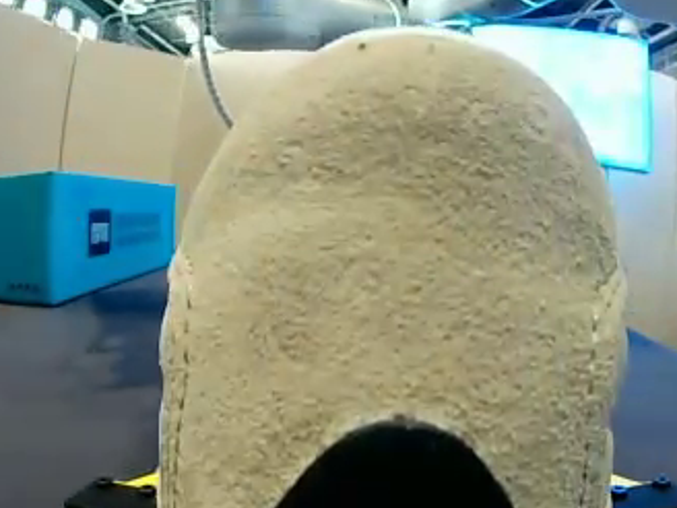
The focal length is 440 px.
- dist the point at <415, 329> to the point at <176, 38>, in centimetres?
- 642.7 cm
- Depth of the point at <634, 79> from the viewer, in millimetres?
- 1524 mm
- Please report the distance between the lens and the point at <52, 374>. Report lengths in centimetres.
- 23.0 cm
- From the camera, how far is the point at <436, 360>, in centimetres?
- 6.1 cm
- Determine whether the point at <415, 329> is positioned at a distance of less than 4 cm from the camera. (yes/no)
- No
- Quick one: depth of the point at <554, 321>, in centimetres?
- 6.2 cm
